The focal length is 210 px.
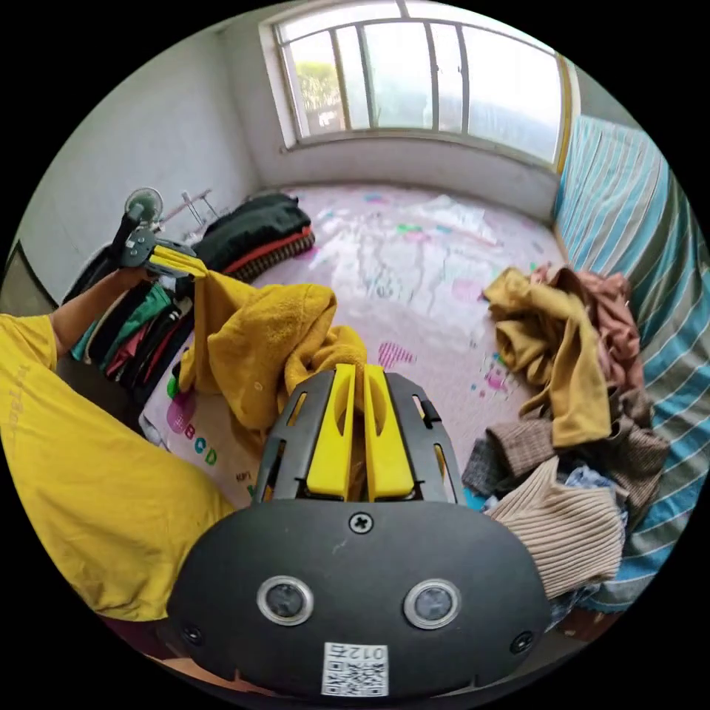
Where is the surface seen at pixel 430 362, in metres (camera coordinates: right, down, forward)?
(0.196, 0.004, 0.504)

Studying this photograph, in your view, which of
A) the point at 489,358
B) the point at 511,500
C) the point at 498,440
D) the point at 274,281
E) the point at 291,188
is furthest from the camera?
the point at 291,188

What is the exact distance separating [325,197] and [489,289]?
1418 mm

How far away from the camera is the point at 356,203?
113.6 centimetres

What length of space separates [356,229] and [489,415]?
981 mm

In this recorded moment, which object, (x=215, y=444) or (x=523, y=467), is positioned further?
(x=215, y=444)

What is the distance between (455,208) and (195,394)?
5.100 ft

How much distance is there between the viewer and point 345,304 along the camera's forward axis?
63.8 centimetres

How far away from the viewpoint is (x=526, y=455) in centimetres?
29.3

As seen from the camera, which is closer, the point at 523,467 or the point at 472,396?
the point at 523,467

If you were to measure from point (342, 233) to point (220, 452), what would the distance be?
3.355 feet

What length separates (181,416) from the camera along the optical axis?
18.70 inches

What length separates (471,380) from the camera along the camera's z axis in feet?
1.534

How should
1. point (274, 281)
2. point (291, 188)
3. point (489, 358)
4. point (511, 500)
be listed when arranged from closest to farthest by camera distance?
point (511, 500) → point (489, 358) → point (274, 281) → point (291, 188)

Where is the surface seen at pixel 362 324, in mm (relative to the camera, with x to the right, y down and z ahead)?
(23, -106, 589)

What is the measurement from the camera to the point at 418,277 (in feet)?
2.216

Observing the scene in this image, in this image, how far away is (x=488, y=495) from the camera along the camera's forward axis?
32.3 cm

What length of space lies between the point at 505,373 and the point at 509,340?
9.6 cm

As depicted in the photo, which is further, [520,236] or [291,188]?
[291,188]

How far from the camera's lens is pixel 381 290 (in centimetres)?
65.6

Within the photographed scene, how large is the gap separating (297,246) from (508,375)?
91.1cm

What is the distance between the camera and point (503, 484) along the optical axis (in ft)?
1.035

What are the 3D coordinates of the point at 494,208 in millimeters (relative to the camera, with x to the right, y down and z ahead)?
(1042, -1131, 1061)
